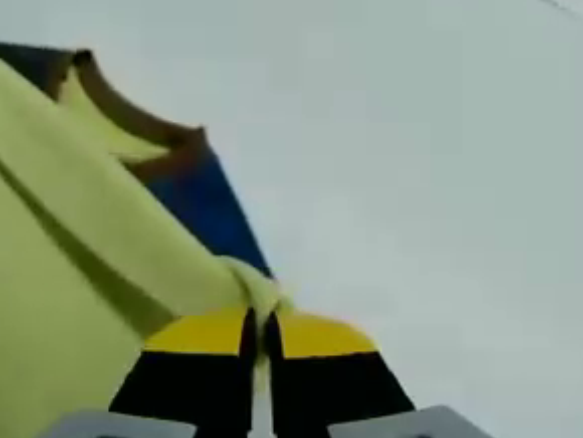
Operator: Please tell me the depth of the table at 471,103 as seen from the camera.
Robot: approximately 0.259 meters
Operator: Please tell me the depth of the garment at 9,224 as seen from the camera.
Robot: approximately 0.199 meters
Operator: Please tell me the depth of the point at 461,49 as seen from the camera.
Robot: approximately 0.279 meters
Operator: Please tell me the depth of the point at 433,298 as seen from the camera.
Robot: approximately 0.206 meters
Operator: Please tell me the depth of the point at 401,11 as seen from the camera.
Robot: approximately 0.295 meters
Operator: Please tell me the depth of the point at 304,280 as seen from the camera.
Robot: approximately 0.210 meters
